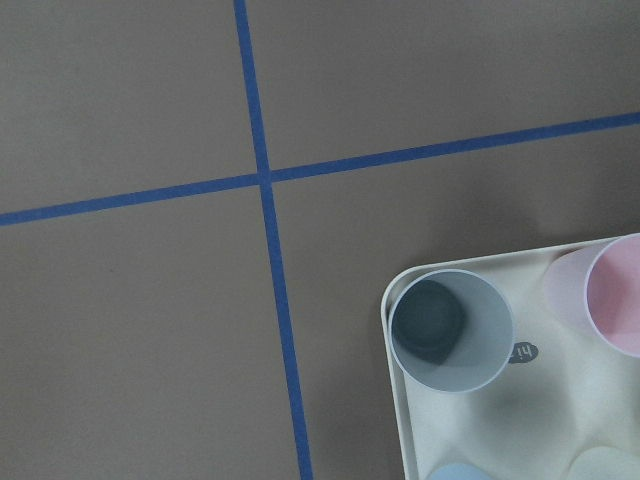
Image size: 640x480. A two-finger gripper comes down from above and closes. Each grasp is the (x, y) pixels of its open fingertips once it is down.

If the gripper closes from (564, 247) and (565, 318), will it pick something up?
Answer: No

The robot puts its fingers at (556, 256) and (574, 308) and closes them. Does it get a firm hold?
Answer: No

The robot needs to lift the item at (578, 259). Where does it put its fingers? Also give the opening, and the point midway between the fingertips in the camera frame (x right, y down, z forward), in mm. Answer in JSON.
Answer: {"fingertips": [[558, 337], [594, 221]], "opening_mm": 86, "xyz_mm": [179, 26, 326]}

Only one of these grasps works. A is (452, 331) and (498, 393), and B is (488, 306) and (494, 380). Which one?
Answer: A

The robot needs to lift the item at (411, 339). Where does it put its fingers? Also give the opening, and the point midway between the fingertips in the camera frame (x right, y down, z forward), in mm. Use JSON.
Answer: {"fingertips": [[376, 299], [492, 278]], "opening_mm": 86, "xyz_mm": [83, 33, 338]}

